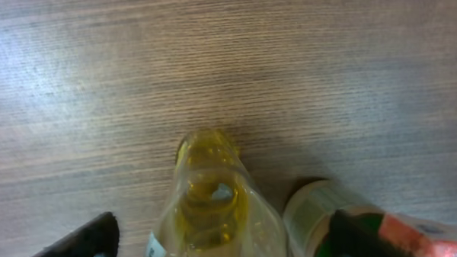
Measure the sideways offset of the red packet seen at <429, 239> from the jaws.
I'd say 8.1 cm to the right.
